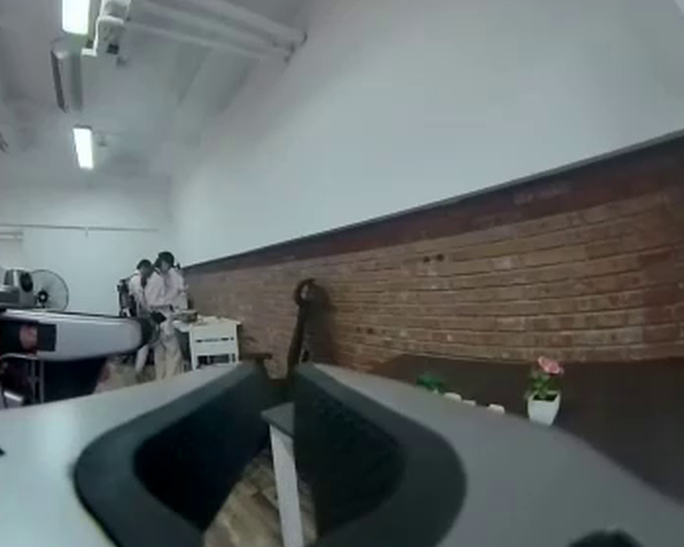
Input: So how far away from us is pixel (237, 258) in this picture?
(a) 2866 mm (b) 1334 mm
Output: (a)
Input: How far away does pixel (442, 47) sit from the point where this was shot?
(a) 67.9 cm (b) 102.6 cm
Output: (b)
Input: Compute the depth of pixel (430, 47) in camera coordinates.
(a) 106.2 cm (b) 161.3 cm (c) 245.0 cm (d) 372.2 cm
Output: (a)
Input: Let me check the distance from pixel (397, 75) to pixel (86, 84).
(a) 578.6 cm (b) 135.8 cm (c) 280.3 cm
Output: (c)
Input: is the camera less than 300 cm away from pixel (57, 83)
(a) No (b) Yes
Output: (b)
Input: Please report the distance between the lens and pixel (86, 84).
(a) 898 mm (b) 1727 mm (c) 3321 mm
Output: (b)
